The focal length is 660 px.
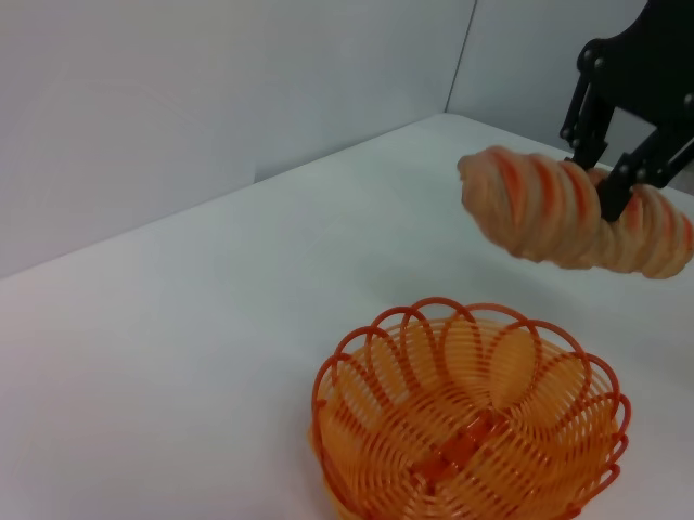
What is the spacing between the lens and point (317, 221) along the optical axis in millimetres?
526

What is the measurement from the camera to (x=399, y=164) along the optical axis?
662 mm

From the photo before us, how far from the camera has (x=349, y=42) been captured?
0.582 m

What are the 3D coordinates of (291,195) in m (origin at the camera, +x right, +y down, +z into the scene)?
(-0.041, -0.058, 0.559)

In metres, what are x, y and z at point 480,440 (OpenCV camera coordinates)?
(0.069, 0.086, 0.323)

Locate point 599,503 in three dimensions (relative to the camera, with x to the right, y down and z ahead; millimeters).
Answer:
(125, 116, 321)

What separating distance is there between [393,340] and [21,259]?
0.751ft

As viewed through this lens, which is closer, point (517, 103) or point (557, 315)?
point (557, 315)

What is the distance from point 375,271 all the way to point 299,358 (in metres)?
0.119

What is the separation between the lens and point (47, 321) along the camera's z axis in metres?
0.370

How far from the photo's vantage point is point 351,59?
596mm

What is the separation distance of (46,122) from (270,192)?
0.217 m

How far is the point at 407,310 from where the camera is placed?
34.4 centimetres

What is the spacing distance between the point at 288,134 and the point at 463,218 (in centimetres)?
16.8

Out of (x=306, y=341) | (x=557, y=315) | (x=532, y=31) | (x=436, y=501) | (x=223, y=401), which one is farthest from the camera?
(x=532, y=31)

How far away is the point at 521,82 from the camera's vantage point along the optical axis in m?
0.788

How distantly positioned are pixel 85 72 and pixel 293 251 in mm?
181

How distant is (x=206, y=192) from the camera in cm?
51.4

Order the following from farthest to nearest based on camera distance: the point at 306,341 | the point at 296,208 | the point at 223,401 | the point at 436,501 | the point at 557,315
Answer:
1. the point at 296,208
2. the point at 557,315
3. the point at 306,341
4. the point at 223,401
5. the point at 436,501

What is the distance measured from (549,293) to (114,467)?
326mm

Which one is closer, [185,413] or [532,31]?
[185,413]

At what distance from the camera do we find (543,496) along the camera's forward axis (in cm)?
29.0

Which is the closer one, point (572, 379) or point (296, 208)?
point (572, 379)
